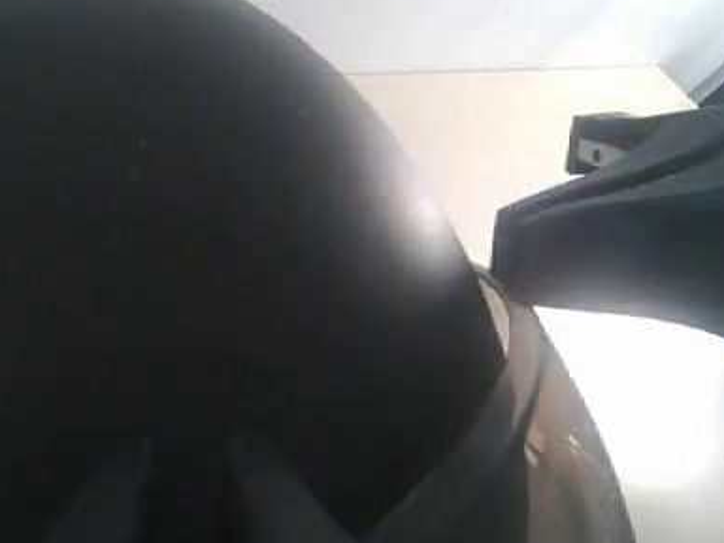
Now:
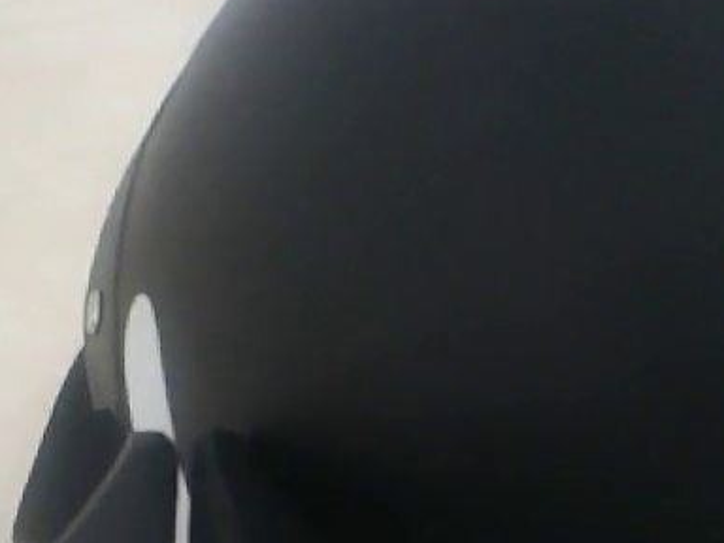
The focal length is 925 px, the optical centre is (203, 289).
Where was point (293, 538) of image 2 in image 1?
on the gripper
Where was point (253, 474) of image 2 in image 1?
on the gripper
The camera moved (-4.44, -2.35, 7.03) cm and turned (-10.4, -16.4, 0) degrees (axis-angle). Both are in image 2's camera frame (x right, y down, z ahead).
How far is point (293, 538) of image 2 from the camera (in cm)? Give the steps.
Same point in image 1: it moves with the camera, so can't triangulate
Depth ≈ 9.0 cm
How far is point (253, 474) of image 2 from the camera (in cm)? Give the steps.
Same point in image 1: it moves with the camera, so can't triangulate
Depth ≈ 10.4 cm
